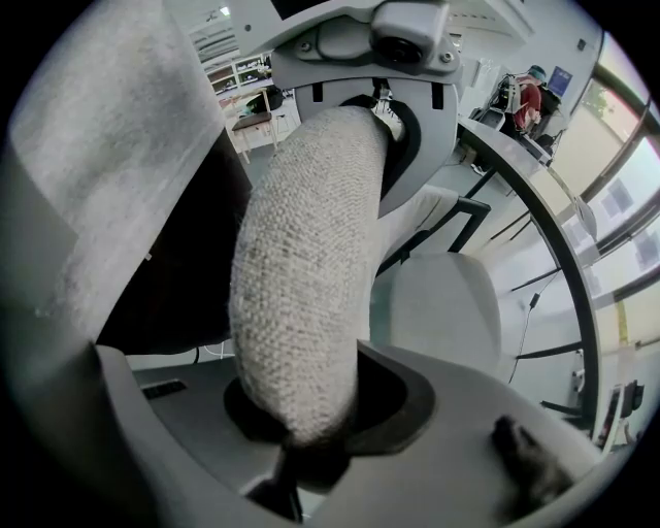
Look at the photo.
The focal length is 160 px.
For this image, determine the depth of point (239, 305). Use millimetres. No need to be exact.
69
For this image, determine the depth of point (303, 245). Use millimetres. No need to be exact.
69
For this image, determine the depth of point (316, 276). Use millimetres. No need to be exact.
70
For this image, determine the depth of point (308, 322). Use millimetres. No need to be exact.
68
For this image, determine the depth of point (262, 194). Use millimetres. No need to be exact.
72
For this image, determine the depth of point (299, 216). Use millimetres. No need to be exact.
70
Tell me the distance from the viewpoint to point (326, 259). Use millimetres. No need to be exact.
73
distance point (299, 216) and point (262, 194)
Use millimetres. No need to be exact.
25
